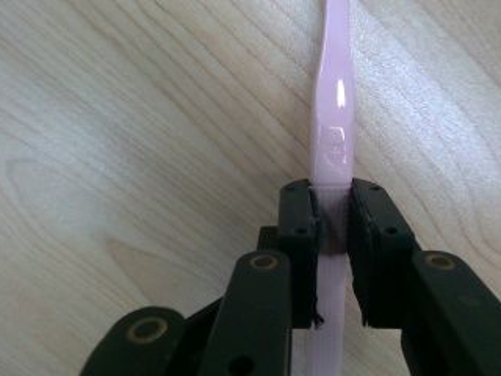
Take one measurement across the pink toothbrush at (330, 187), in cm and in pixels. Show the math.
Physical span ≈ 1.0 cm
Edge pixels: (313, 187), (350, 188)
Span in the image = √((350 - 313)² + (188 - 187)²) = 37 px
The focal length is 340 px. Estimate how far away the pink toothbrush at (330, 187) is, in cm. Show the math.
Depth = focal length × physical span / span in the image = 340 × 1.0 / 37 = 9.2 cm
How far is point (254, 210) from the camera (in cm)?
12.3
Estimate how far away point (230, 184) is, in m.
0.120
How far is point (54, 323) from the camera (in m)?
0.134
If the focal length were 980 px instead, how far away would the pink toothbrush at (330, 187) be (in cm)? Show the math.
Depth = focal length × physical span / span in the image = 980 × 1.0 / 37 = 26.5 cm
